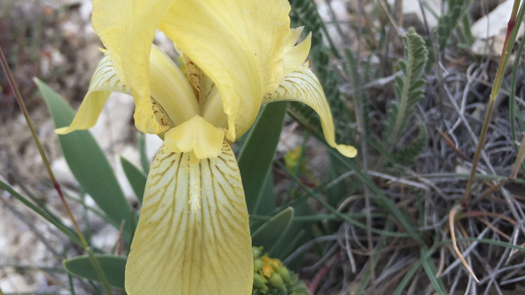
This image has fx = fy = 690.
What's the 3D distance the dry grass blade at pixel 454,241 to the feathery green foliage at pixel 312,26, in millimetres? 94 mm
